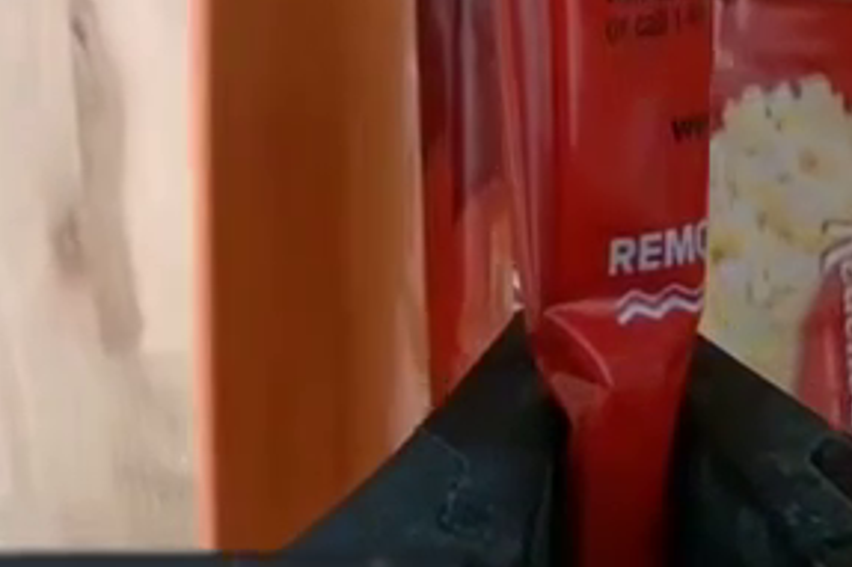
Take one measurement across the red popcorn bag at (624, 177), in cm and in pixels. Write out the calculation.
Actual size ~ 1.5 cm
Edge pixels: (513, 181), (706, 175)
Size in the image = sqrt((706 - 513)**2 + (181 - 175)**2) = 193 px
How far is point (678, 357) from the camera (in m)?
0.073
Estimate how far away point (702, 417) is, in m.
0.077
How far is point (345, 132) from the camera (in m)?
0.227
